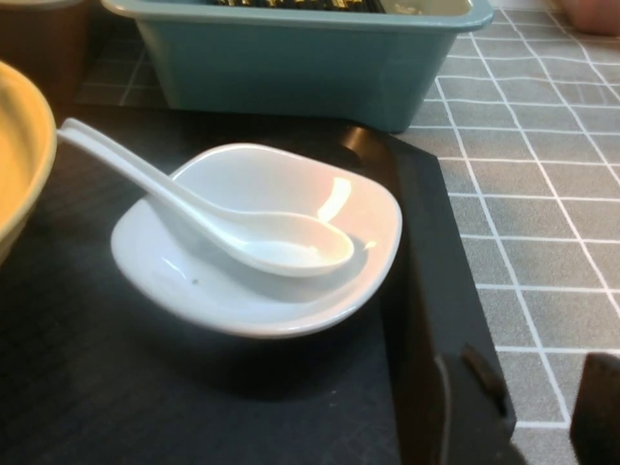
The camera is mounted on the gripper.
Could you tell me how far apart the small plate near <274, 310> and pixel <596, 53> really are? About 41.7 centimetres
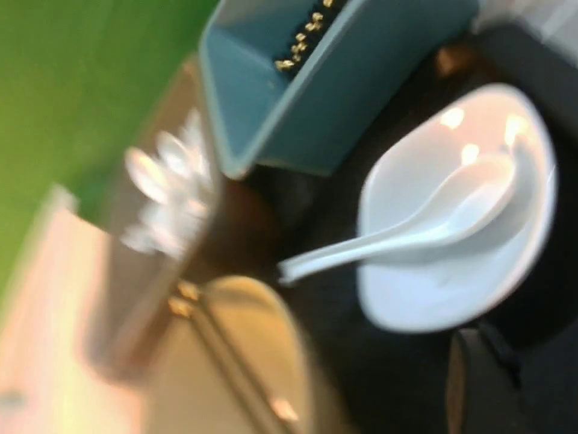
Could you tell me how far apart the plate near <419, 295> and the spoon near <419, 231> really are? About 4.3 centimetres
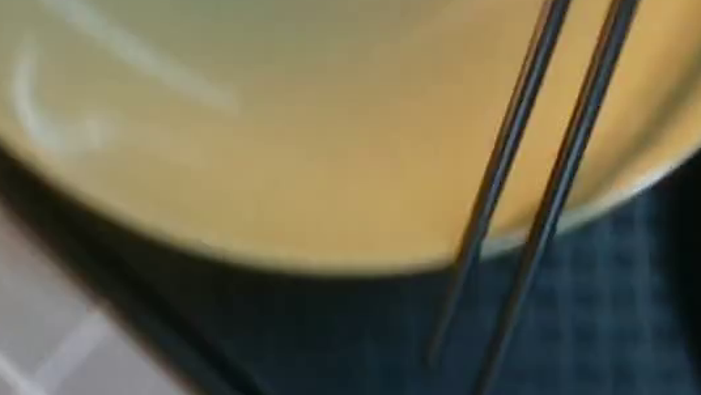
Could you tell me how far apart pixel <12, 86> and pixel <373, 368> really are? About 12.7 centimetres
